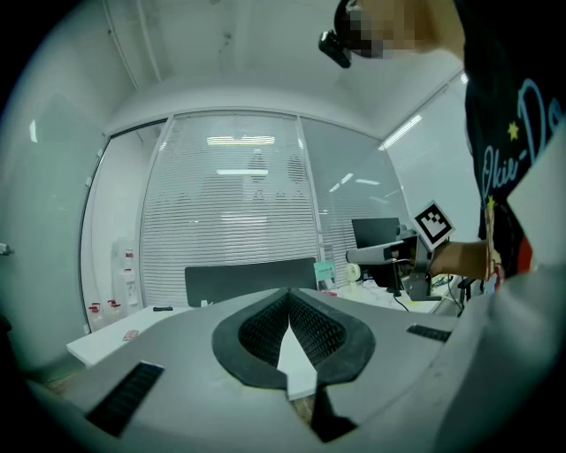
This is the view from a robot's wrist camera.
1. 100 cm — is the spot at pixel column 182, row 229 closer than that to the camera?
yes
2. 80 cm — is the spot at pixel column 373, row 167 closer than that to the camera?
no
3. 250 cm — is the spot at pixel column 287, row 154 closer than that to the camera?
yes
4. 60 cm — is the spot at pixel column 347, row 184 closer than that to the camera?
no
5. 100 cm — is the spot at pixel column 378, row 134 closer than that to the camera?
no
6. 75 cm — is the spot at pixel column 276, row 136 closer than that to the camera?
no
